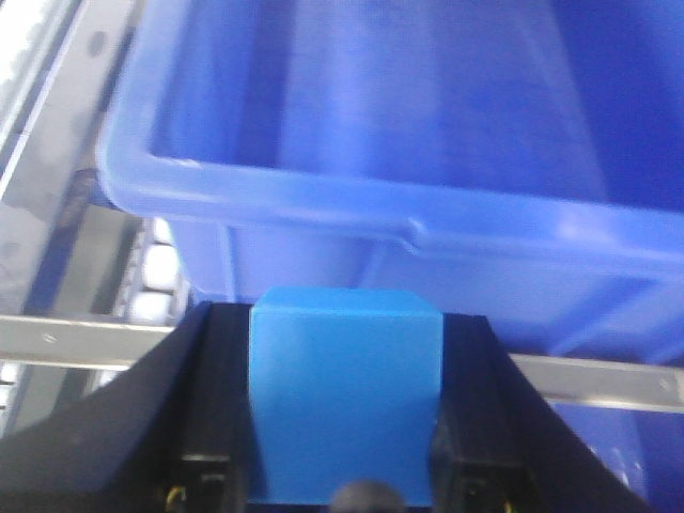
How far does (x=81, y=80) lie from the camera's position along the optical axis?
42.8cm

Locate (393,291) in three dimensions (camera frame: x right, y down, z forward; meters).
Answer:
(0.014, 0.013, 0.117)

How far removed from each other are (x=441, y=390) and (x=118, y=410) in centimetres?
5.5

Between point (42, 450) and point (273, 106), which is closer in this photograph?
point (42, 450)

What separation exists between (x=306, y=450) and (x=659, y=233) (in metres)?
0.190

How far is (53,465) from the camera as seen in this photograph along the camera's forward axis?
64 millimetres

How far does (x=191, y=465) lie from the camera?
0.082 metres

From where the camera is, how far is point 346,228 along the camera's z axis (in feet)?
0.684

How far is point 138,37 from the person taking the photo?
0.232 meters

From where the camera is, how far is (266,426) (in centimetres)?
9.7

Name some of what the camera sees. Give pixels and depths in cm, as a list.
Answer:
- blue block (344, 395): 9.7 cm
- blue bin (320, 197): 20.4 cm

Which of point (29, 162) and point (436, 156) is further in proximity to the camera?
point (436, 156)

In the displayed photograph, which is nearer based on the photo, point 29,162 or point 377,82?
point 29,162

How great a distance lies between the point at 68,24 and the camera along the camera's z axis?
50.4cm

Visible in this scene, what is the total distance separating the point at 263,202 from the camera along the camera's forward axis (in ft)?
0.655

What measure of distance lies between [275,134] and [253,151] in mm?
25

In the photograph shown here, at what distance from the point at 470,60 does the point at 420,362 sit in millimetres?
473

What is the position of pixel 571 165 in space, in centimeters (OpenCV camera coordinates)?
(20.5, -5.9, 45.7)
